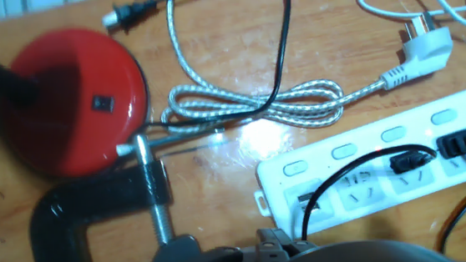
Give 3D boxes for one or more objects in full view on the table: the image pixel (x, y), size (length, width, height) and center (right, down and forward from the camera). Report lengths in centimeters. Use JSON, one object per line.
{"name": "white power plug", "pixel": [428, 49], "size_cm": [6.2, 4.9, 3.4], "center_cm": [14.9, -6.7, 34.5]}

